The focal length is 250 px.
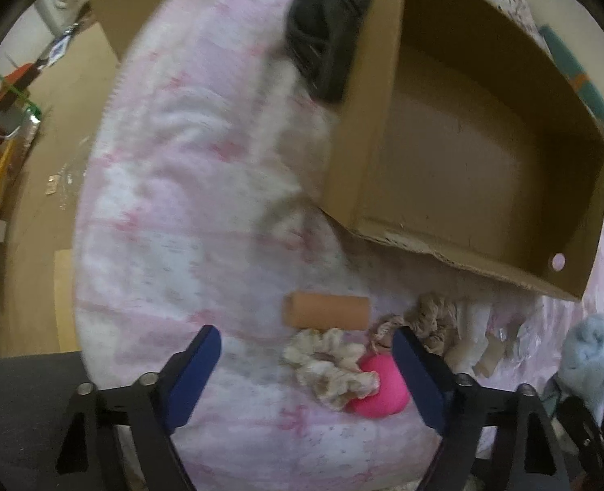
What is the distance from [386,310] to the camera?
0.171 m

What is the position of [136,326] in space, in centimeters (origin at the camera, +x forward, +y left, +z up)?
(13.6, 11.3, -5.3)

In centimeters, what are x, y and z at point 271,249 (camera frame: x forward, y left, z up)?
(16.2, 2.0, -0.3)

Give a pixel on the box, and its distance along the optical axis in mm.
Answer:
(472, 145), 183 mm

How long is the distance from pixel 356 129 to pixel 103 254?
187mm

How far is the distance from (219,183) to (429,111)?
0.184 meters

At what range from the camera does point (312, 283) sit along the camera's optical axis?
0.538 feet

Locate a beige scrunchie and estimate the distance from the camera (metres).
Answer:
(427, 320), 0.161 metres

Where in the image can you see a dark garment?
(317,35)

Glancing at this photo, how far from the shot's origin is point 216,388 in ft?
0.456

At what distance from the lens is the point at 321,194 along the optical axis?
17.6 cm

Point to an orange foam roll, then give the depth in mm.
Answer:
(326, 311), 154 mm

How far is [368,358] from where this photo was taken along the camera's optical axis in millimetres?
161

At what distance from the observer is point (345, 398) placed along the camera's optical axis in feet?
0.474

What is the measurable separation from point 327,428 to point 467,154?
257 millimetres

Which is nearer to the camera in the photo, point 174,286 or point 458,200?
point 174,286

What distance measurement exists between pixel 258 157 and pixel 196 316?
122mm

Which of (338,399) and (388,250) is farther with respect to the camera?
(388,250)

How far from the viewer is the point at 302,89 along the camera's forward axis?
0.630 ft

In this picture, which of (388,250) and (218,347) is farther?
(388,250)

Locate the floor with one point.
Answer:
(44,145)

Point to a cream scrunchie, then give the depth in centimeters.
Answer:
(333,369), 14.1 centimeters

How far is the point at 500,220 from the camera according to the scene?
19.7cm
